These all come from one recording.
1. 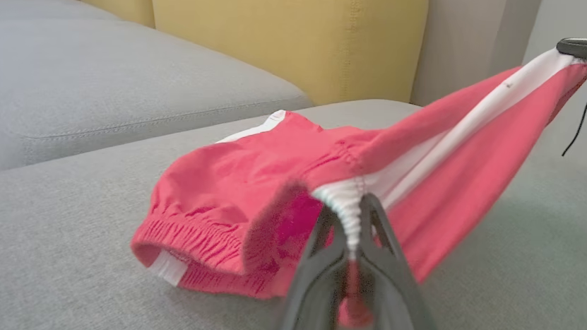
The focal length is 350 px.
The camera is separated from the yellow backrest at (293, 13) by 0.863 m.
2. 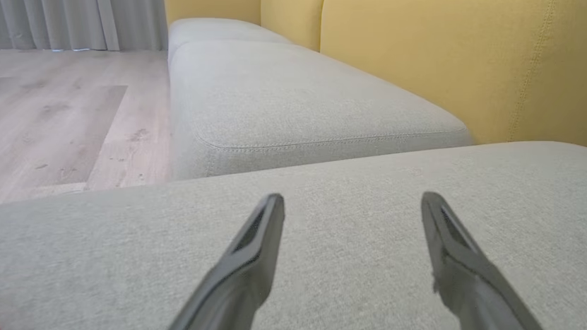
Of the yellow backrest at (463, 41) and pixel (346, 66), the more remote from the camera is pixel (346, 66).
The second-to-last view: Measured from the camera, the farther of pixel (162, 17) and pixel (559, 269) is pixel (162, 17).
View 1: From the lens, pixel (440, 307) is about 0.213 m away.
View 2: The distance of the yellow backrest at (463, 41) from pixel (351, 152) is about 0.425 m.
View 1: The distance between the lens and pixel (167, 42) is 1.070 m.
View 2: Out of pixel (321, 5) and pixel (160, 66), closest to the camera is pixel (321, 5).
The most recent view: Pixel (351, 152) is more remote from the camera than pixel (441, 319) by 0.396 m.
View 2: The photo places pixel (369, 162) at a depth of 0.372 m.
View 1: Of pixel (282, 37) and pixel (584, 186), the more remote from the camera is pixel (282, 37).
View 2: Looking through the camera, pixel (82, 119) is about 1.636 m away.
